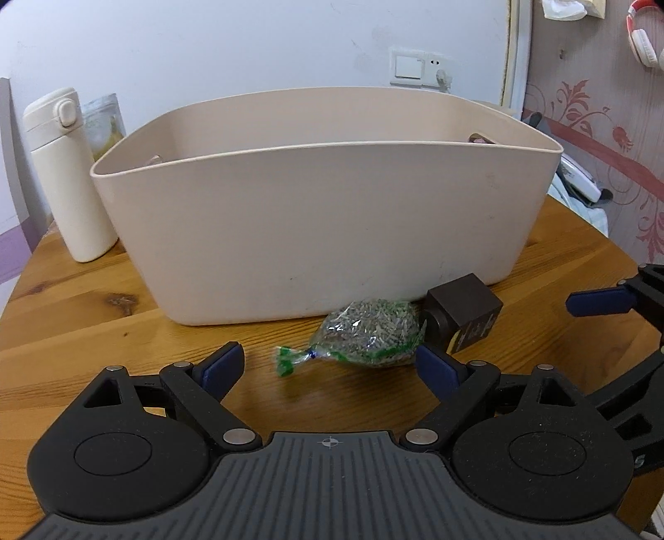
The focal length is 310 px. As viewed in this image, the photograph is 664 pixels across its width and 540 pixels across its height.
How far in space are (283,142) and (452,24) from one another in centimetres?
59.7

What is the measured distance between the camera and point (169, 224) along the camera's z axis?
12.7 centimetres

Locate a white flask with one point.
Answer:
(66, 174)

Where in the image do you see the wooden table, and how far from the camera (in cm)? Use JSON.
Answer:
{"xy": [104, 331], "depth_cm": 18.6}

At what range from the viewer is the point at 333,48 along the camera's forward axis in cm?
48.2

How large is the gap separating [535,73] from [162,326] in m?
0.95

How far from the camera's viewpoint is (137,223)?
124 mm

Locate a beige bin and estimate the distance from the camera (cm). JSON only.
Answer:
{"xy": [323, 224], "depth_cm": 13.8}

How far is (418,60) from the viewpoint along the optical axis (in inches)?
21.52

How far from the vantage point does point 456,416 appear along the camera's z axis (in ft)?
0.22

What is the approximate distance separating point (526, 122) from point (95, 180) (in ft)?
2.63

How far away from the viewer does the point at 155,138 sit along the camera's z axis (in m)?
0.21

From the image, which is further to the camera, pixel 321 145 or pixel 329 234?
pixel 329 234

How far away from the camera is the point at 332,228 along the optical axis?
14.1cm

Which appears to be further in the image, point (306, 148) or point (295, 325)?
point (295, 325)

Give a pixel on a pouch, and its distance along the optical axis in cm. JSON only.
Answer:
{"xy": [104, 124], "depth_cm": 27.5}

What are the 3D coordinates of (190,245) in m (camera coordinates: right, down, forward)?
(-0.067, -0.013, 0.137)

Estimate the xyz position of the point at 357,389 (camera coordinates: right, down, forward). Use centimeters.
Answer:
(1.5, 6.4, 16.2)

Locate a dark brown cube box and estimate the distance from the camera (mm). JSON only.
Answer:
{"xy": [465, 316], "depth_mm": 158}

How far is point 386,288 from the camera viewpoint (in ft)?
0.59

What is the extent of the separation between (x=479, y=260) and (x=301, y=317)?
0.391ft

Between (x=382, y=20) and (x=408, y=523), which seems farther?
(x=382, y=20)
